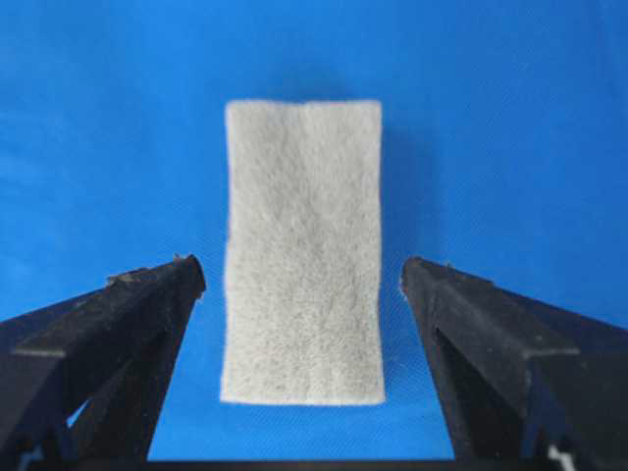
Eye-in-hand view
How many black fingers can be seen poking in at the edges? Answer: There are two black fingers.
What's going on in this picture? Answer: A pale, greyish-beige rectangular block lies on a plain blue surface, with two black gripper fingers reaching in from the lower corners.
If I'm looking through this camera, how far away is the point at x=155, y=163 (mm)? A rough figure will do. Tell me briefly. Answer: Close to 268 millimetres.
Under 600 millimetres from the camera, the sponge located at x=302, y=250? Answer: Yes
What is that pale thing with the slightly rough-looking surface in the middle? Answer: A rectangular block, possibly a sponge
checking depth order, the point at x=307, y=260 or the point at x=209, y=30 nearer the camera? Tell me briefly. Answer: That would be the point at x=307, y=260.
